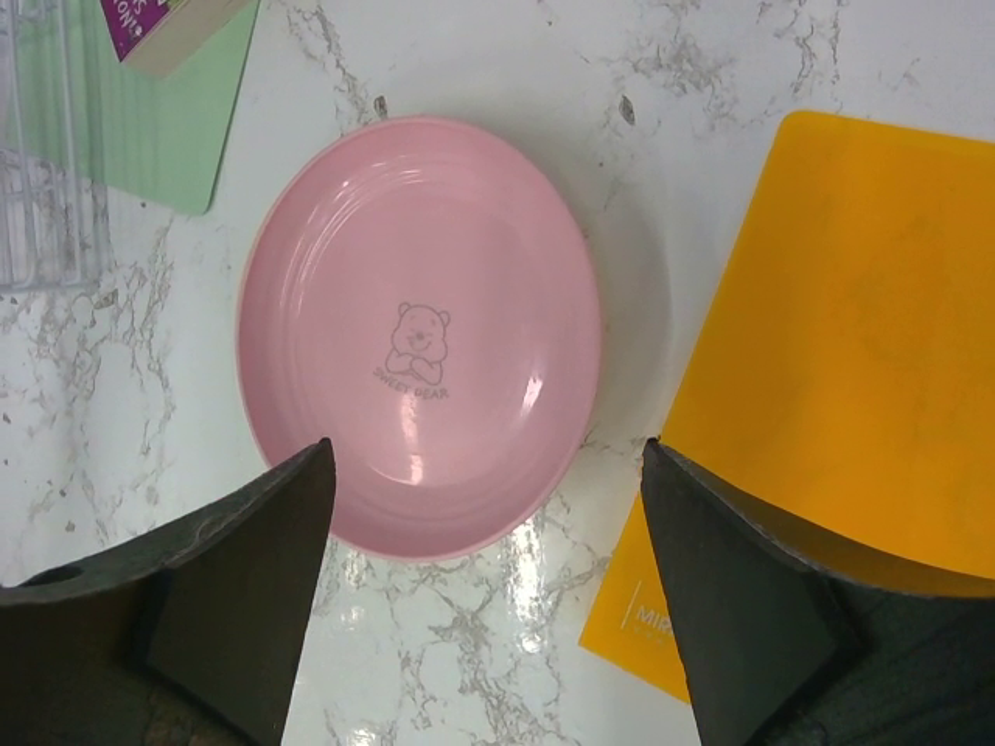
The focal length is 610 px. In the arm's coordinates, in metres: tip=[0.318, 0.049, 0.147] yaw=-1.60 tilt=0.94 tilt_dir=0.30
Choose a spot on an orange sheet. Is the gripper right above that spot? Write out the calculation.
Orange sheet: at (871, 311)
Going straight down, the gripper lands at: (611, 420)
Offset right in the image ≈ 0.101 m
Offset up in the image ≈ 0.043 m
Image right, in the arm's axes = (cos(yaw), sin(yaw)) = (cos(-1.60), sin(-1.60)) = (-0.029, -1.000)
Image up, in the arm's axes = (-sin(yaw), cos(yaw)) = (1.000, -0.029)
Move = offset right · image right + offset up · image up = 0.101 · (-0.029, -1.000) + 0.043 · (1.000, -0.029) = (0.040, -0.102) m
Goal = tip + move = (0.318, 0.049) + (0.040, -0.102) = (0.358, -0.053) m
Length of the move = √(0.040² + (-0.102)²) = 0.110 m
Lined up (within 0.02 m)? 0.110 ≥ 0.02, so no
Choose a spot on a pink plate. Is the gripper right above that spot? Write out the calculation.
Pink plate: at (422, 333)
Going straight down, the gripper lands at: (611, 420)
Offset right in the image ≈ -0.094 m
Offset up in the image ≈ 0.041 m
Image right, in the arm's axes = (cos(yaw), sin(yaw)) = (cos(-1.60), sin(-1.60)) = (-0.029, -1.000)
Image up, in the arm's axes = (-sin(yaw), cos(yaw)) = (1.000, -0.029)
Move = offset right · image right + offset up · image up = -0.094 · (-0.029, -1.000) + 0.041 · (1.000, -0.029) = (0.044, 0.093) m
Goal = tip + move = (0.318, 0.049) + (0.044, 0.093) = (0.362, 0.142) m
Length of the move = √(0.044² + 0.093²) = 0.103 m
Lined up (within 0.02 m)? 0.103 ≥ 0.02, so no
